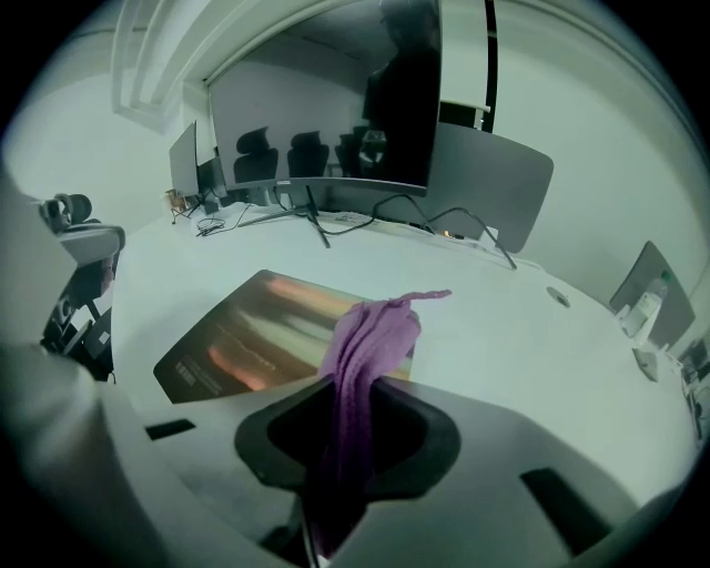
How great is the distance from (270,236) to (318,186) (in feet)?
0.739

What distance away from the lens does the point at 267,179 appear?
0.339 m

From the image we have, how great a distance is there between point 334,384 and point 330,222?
405 mm

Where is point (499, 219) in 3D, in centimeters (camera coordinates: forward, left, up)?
(28.0, -31.5, 15.5)

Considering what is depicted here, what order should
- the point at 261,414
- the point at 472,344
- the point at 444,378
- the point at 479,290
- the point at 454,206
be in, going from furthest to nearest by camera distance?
the point at 454,206
the point at 479,290
the point at 472,344
the point at 444,378
the point at 261,414

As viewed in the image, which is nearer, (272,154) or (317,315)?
(317,315)

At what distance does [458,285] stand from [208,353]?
0.330 m

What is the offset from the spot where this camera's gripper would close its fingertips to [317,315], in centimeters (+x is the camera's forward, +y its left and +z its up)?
(6.9, 3.2, 2.6)

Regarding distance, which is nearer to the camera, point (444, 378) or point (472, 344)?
point (444, 378)

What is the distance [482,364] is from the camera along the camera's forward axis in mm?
136

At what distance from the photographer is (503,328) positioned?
0.551ft

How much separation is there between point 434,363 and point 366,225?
0.350 metres

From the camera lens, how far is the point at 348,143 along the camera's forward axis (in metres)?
0.224

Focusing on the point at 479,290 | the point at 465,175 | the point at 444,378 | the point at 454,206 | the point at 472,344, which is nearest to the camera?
the point at 444,378

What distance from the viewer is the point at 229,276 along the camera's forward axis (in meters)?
0.240

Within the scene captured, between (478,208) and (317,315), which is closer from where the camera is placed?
(317,315)

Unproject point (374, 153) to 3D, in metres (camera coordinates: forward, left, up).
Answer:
(0.220, -0.031, 0.215)

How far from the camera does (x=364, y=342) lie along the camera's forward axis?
0.097 meters

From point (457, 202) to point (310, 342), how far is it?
0.393 meters

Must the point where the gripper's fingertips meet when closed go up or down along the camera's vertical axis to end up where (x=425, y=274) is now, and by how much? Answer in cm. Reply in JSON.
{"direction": "up", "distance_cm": 7.7}

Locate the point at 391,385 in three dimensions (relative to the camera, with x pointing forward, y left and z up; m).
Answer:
(0.084, -0.020, -0.052)

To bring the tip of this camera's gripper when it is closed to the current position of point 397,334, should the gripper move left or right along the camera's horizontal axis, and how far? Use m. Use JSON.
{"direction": "right", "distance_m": 0.033}

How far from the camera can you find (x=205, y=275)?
244 millimetres

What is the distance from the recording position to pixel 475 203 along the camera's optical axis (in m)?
0.290

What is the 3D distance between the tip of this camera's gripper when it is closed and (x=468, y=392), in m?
0.115

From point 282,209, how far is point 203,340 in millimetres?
523

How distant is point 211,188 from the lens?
637mm
